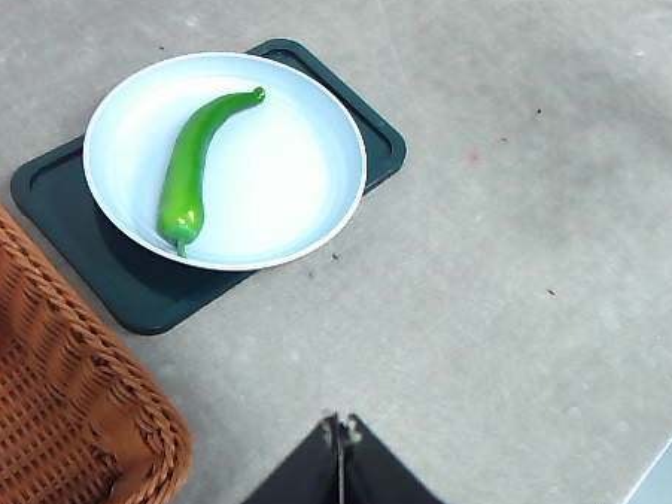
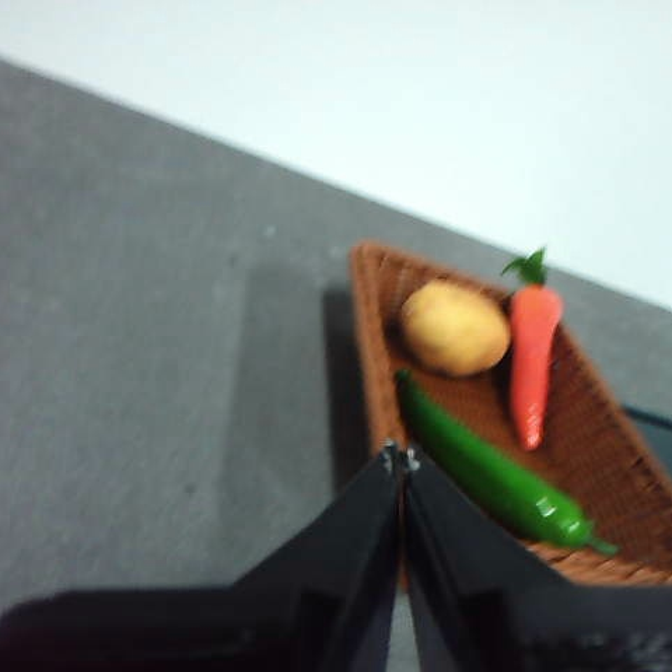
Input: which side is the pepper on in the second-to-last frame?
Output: Left.
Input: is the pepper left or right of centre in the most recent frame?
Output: Right.
